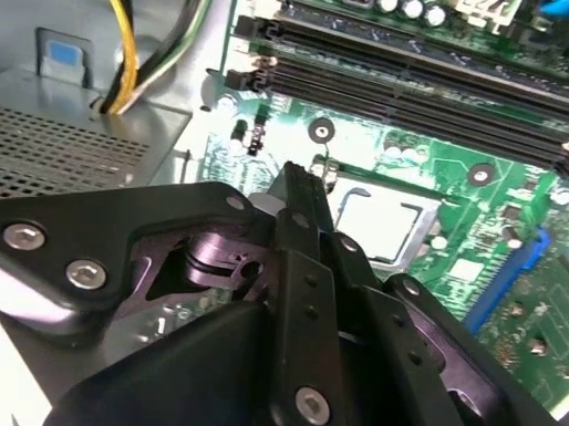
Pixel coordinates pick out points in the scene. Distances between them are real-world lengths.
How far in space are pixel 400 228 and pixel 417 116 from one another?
0.185ft

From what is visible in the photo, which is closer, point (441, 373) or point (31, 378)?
point (31, 378)

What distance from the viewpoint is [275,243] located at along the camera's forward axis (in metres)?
0.109

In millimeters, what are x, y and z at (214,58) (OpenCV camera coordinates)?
(-31, -68, 191)

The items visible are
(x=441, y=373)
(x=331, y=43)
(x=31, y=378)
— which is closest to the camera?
(x=31, y=378)

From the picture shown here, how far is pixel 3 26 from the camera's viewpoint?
188 mm

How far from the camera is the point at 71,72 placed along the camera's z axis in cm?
19.6

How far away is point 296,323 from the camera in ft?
0.257

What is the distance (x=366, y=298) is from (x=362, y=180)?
111 mm

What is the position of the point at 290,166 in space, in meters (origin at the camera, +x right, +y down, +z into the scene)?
(0.002, -0.017, 0.161)

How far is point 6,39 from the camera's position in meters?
0.190

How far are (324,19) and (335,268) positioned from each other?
0.092 metres

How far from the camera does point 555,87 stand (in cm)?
16.1

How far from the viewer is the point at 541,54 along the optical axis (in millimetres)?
174

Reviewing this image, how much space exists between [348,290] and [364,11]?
0.116 metres

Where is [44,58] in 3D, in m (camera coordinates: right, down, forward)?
(-0.109, -0.071, 0.194)

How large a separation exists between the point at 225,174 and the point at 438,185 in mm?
100

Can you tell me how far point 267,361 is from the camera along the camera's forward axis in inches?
2.80

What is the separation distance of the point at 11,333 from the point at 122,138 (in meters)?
0.118

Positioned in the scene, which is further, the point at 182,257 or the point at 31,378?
the point at 182,257

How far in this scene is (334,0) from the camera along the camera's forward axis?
16.7cm

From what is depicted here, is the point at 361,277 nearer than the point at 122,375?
No

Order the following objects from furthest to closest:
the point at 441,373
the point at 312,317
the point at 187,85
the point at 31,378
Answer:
1. the point at 187,85
2. the point at 441,373
3. the point at 312,317
4. the point at 31,378
